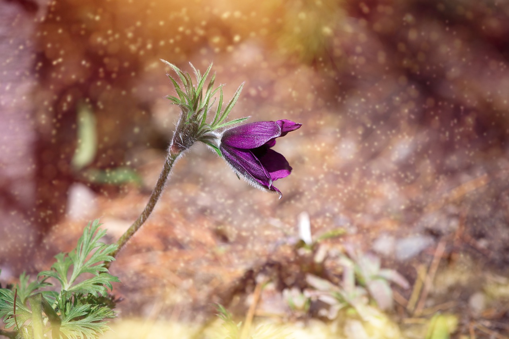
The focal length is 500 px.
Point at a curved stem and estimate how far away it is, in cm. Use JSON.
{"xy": [151, 201], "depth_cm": 26.2}
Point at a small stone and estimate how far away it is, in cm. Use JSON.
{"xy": [412, 246], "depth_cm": 39.3}
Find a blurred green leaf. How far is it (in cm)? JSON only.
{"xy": [85, 138], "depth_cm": 39.9}
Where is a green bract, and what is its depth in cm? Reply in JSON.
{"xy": [201, 103], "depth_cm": 24.6}
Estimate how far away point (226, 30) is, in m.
0.44
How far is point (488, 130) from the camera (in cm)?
44.0
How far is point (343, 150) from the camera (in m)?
0.43
